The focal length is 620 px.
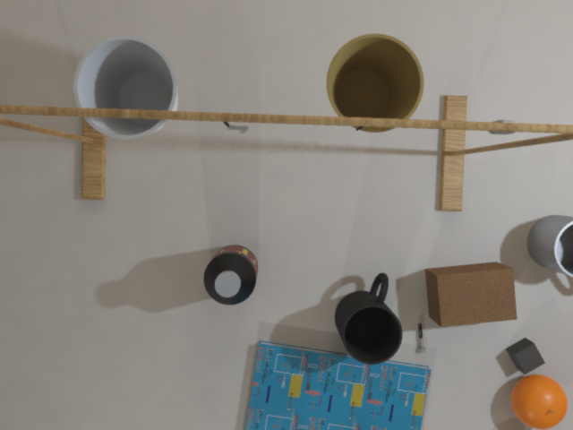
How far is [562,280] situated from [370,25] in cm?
45.4

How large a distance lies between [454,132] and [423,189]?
0.293 ft

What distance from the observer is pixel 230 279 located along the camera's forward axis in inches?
29.04

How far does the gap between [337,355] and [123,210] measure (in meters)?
0.363

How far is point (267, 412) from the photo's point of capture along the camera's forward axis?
87.6 cm

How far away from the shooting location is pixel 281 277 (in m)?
0.882

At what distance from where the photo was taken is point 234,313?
883mm

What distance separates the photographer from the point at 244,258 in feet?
2.556

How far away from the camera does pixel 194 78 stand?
86.4 cm

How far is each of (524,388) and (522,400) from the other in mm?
17

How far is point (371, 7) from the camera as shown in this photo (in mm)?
863

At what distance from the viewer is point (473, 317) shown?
2.706 feet

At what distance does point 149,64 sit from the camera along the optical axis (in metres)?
0.536

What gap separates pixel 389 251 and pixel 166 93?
43.9cm

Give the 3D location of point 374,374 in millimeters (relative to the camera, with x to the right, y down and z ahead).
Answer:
(124, 225, 876)

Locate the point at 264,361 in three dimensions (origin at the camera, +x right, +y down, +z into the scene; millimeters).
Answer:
(-31, 205, 871)

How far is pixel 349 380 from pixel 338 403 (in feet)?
0.120

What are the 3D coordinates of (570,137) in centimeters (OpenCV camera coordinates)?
(23.7, -6.5, 52.0)
